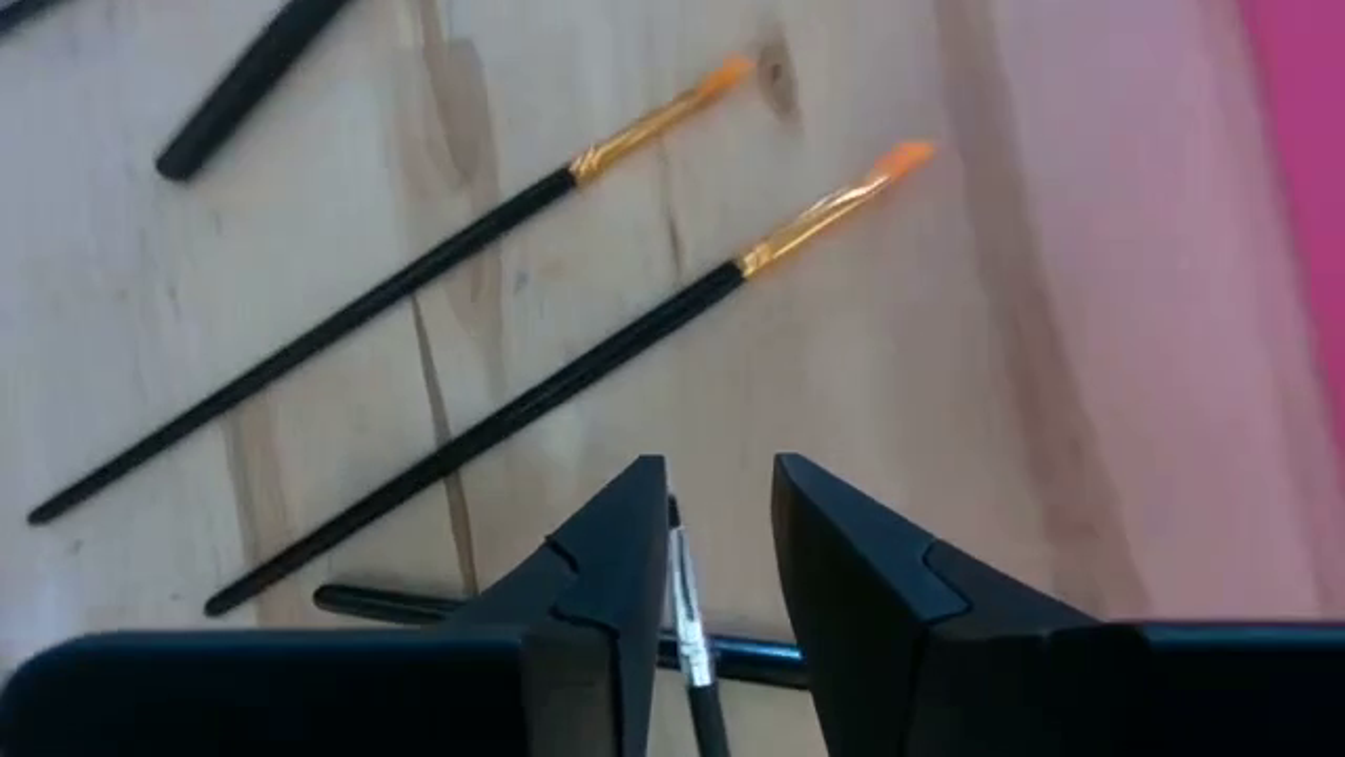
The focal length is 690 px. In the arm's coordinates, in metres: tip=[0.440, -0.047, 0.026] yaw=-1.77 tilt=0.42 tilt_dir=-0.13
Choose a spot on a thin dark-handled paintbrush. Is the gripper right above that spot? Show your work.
Thin dark-handled paintbrush: pixel (660, 322)
Where the gripper would land: (725, 470)
Gap right in the picture ≈ -0.013 m
Gap up in the picture ≈ 0.031 m
Picture right, in the arm's axes = (cos(yaw), sin(yaw)) = (cos(-1.77), sin(-1.77)) = (-0.198, -0.980)
Picture up, in the arm's axes = (-sin(yaw), cos(yaw)) = (0.980, -0.198)
Move = gap right × picture right + gap up × picture up = -0.013 × (-0.198, -0.980) + 0.031 × (0.980, -0.198) = (0.033, 0.007) m
Target = tip + move = (0.440, -0.047) + (0.033, 0.007) = (0.473, -0.040) m
Distance to move = √(0.033² + 0.007²) = 0.034 m
Lined up (within 0.02 m)? 0.034 ≥ 0.02, so no
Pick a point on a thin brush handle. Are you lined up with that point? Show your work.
Thin brush handle: pixel (263, 66)
Where the gripper would land: (725, 470)
Gap right in the picture ≈ -0.095 m
Gap up in the picture ≈ 0.084 m
Picture right, in the arm's axes = (cos(yaw), sin(yaw)) = (cos(-1.77), sin(-1.77)) = (-0.198, -0.980)
Picture up, in the arm's axes = (-sin(yaw), cos(yaw)) = (0.980, -0.198)
Move = gap right × picture right + gap up × picture up = -0.095 × (-0.198, -0.980) + 0.084 × (0.980, -0.198) = (0.101, 0.076) m
Target = tip + move = (0.440, -0.047) + (0.101, 0.076) = (0.541, 0.029) m
Distance to move = √(0.101² + 0.076²) = 0.126 m
Lined up (within 0.02 m)? 0.126 ≥ 0.02, so no
